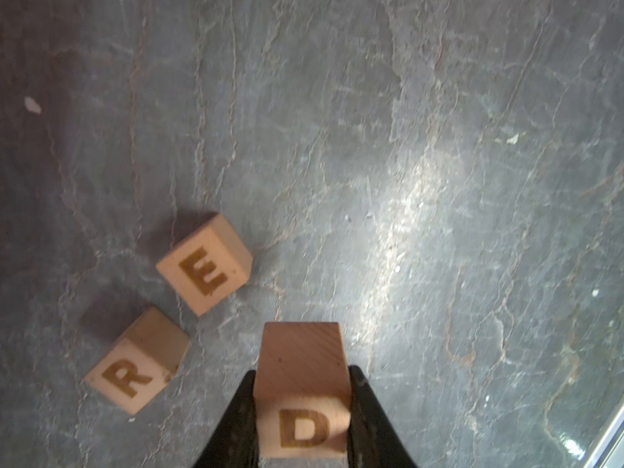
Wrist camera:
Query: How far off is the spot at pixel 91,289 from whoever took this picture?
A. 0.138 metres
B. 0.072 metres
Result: A
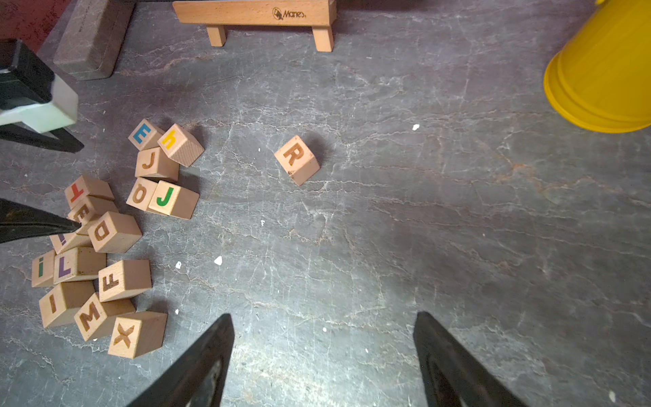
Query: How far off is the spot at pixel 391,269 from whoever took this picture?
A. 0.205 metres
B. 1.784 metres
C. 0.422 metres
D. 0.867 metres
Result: A
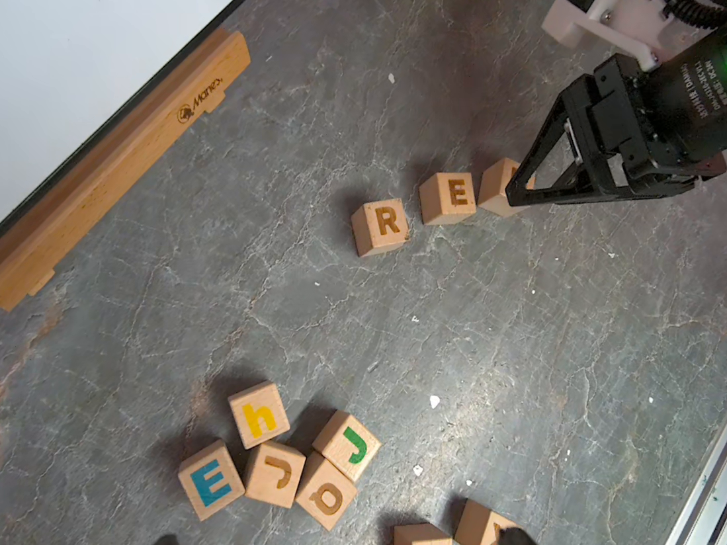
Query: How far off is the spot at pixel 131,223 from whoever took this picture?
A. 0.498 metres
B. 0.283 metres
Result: B
